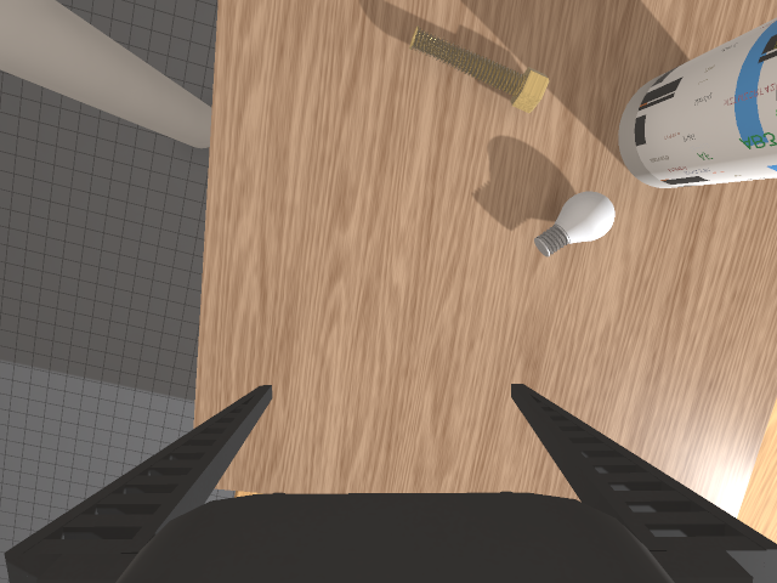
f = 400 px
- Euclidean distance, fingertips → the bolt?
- 17.8 centimetres
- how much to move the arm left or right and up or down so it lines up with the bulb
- Right by 10.3 centimetres, up by 6.0 centimetres
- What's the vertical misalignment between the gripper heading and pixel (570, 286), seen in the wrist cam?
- Up by 2.1 centimetres
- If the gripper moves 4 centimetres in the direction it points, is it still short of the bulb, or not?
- Yes
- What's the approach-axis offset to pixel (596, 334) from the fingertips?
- 11.6 centimetres
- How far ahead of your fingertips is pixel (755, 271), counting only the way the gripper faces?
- 12.0 centimetres
